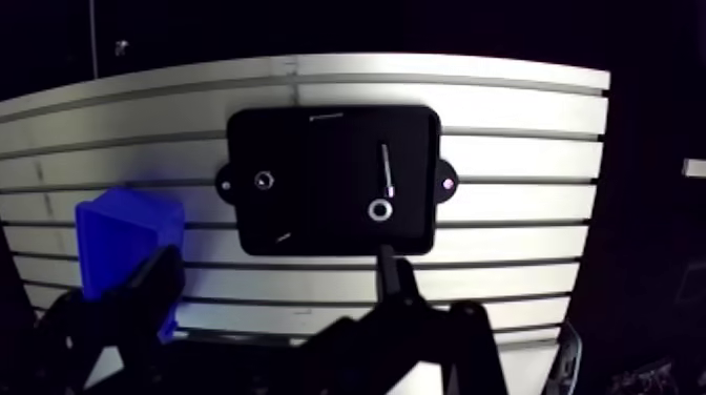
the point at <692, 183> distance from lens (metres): 1.35
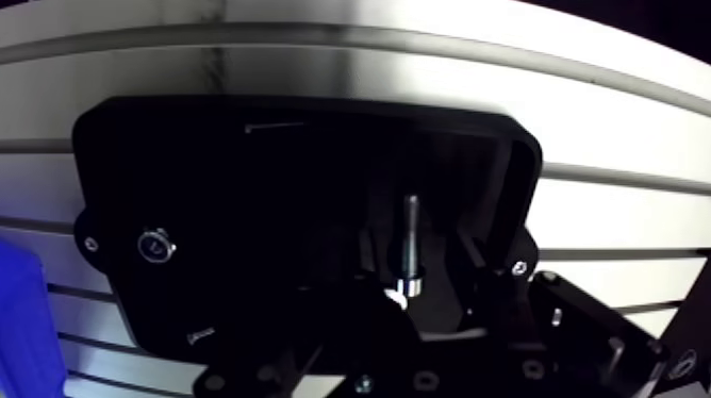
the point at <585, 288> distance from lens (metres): 0.22
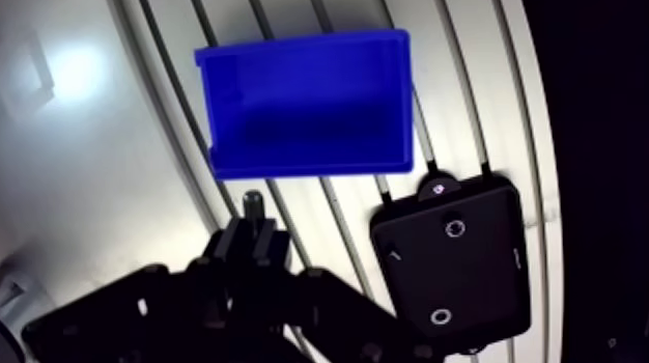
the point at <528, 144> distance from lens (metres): 0.35
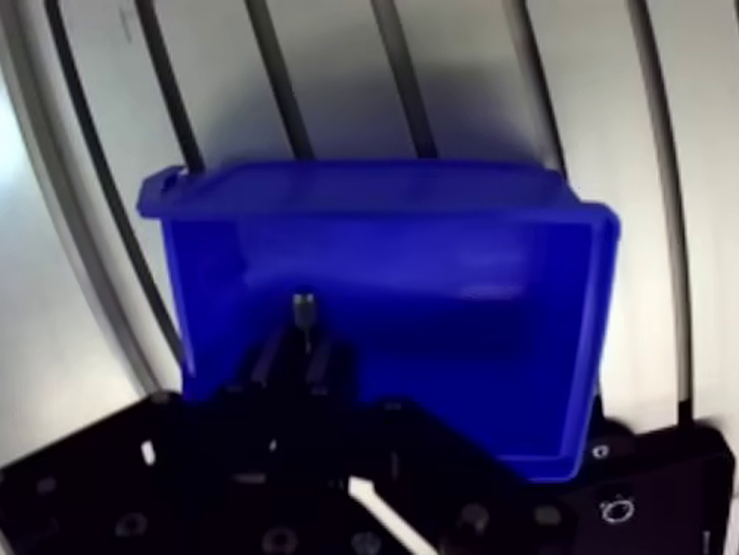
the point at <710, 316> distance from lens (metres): 0.23
